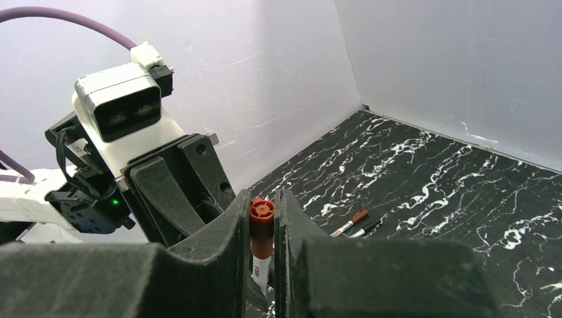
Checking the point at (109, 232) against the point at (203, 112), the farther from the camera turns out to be the point at (203, 112).
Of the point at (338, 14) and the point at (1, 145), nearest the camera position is the point at (1, 145).
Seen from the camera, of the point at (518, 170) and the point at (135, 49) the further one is the point at (518, 170).
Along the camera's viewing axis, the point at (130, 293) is 3.0 cm out.
